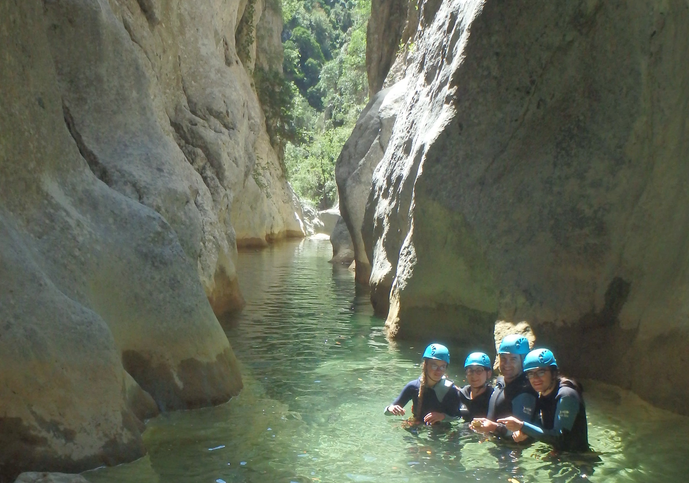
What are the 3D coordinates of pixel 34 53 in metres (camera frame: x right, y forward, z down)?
(-2.69, 6.69, -1.63)

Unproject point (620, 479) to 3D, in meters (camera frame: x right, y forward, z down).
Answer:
(1.97, 5.45, 1.69)

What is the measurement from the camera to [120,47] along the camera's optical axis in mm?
9337

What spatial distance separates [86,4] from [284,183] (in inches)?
1187

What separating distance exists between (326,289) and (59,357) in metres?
12.0

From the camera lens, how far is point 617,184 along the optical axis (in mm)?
8522

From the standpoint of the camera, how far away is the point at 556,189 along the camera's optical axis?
29.8 feet

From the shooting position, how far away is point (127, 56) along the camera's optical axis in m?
9.40

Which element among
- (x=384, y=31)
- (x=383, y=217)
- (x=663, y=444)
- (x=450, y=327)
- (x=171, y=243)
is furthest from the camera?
(x=384, y=31)

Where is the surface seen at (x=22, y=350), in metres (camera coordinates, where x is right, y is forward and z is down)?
(-2.17, 5.20, 0.74)

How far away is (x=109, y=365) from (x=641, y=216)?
558 centimetres

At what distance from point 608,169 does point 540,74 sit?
1541 mm

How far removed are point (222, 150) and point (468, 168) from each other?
20.3ft

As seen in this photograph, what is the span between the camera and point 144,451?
5.83 metres

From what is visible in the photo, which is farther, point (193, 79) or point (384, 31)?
point (384, 31)

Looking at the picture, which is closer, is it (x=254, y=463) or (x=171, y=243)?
(x=254, y=463)

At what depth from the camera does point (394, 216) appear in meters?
12.4

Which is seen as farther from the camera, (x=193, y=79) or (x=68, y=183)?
(x=193, y=79)

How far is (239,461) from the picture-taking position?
5782 millimetres

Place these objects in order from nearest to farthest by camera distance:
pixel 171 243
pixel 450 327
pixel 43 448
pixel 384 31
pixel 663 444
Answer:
pixel 43 448 → pixel 663 444 → pixel 171 243 → pixel 450 327 → pixel 384 31

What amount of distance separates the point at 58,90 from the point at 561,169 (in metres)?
5.60

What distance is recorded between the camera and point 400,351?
10.4 metres

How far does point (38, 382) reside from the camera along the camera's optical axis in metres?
5.23
